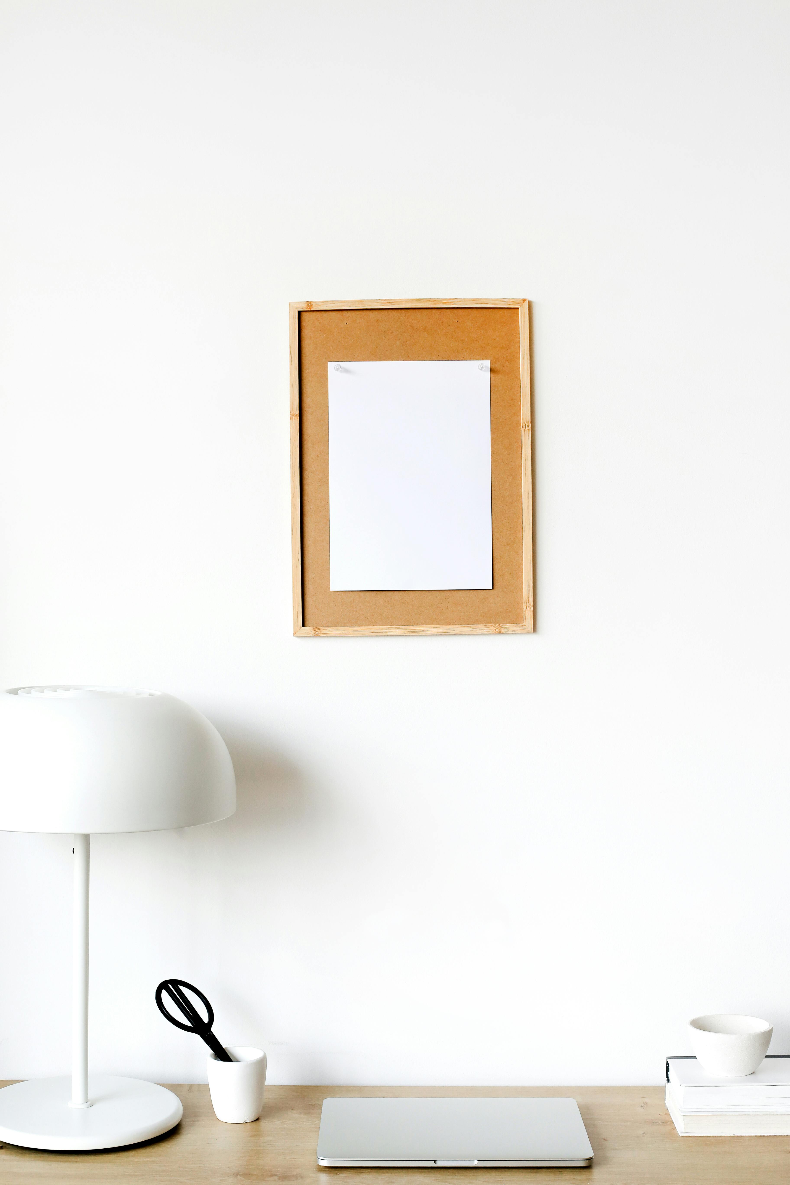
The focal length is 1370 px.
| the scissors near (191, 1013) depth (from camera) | 1.62 metres. |
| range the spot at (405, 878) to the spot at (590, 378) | 0.68 metres. |
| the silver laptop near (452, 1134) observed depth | 1.55 metres. |
